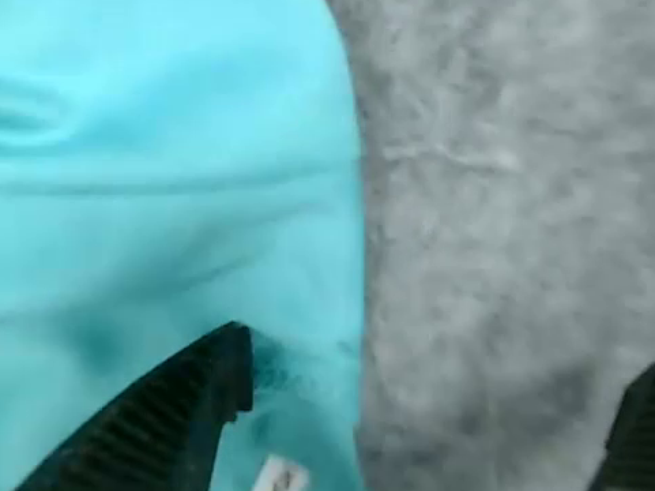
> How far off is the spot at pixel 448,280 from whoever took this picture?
122 mm
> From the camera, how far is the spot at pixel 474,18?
103 mm
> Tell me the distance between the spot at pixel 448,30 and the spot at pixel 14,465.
117 mm
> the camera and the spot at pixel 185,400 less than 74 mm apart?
no
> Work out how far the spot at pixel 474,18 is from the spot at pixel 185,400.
79 mm
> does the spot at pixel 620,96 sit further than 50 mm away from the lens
yes
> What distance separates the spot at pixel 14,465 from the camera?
122 mm
